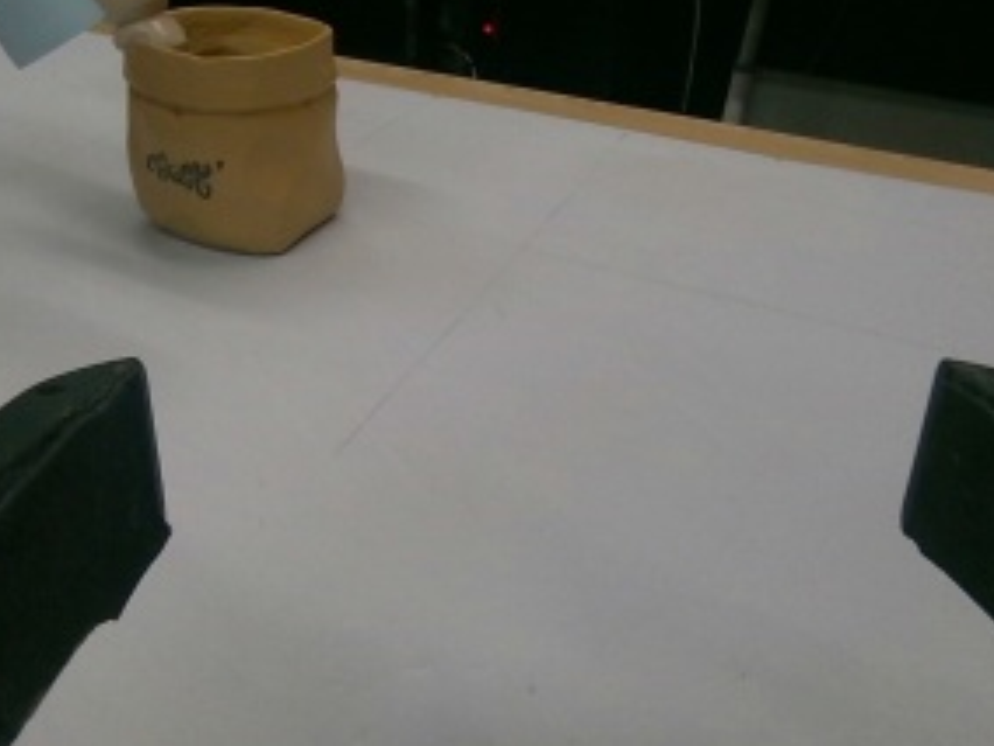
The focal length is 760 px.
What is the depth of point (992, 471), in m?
0.078
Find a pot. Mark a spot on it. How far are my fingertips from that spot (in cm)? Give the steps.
Where the fingertips would meet: pixel (527, 408), depth ≈ 11.2 cm
Pot: pixel (232, 131), depth ≈ 26.8 cm
Forward = object depth − fingertip depth = 26.8 − 11.2 = 15.6 cm
Right of the fingertips ≈ -9.2 cm
Down from the fingertips ≈ -8.9 cm
Distance = √(forward² + right² + down²) = √(15.6² + (-9.2)² + (-8.9)²) = 20.2 cm
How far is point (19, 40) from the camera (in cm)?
22.3
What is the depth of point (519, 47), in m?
1.831
